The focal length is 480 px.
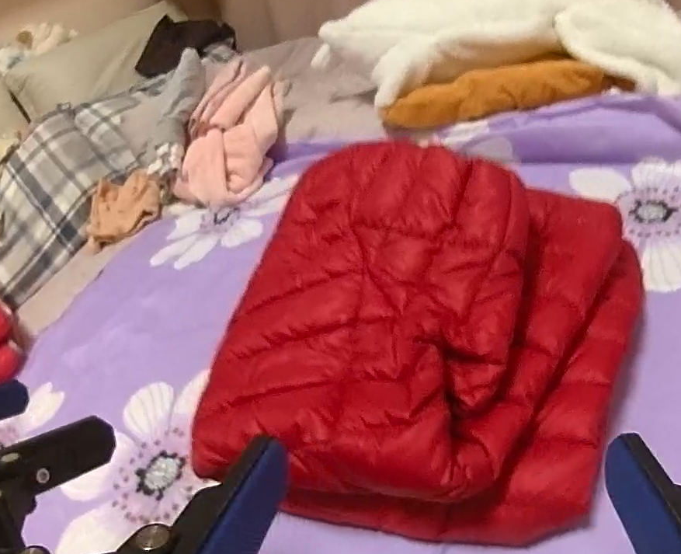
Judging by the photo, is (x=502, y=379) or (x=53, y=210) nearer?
(x=502, y=379)

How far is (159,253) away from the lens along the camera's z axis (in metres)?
0.72

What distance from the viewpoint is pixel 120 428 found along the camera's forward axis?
41.8 cm

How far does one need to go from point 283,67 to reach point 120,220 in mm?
626

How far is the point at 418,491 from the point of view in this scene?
0.602 ft

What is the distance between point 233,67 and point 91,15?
36.00 inches

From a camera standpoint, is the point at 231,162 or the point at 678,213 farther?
the point at 231,162

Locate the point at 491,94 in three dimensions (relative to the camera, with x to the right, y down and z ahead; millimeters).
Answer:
(179, -233, 554)

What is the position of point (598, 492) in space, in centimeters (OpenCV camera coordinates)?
(13.4, 11.7, 21.3)

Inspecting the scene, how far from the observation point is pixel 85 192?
0.94m

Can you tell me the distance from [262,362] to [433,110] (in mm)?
455

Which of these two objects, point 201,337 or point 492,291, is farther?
point 201,337

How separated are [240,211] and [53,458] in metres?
0.62

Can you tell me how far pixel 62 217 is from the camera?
888 millimetres

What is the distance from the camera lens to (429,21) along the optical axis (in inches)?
23.01

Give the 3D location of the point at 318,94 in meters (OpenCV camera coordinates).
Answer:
(-0.054, -0.349, 0.883)

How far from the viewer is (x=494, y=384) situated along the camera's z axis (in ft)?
0.66

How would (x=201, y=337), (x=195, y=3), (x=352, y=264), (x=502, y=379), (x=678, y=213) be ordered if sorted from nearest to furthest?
1. (x=502, y=379)
2. (x=352, y=264)
3. (x=678, y=213)
4. (x=201, y=337)
5. (x=195, y=3)

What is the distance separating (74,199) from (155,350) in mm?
609

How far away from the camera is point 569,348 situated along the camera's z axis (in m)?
0.23

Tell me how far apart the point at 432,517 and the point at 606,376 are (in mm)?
114

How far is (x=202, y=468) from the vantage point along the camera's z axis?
0.844ft

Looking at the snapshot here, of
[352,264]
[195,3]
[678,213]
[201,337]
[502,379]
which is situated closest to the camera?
[502,379]
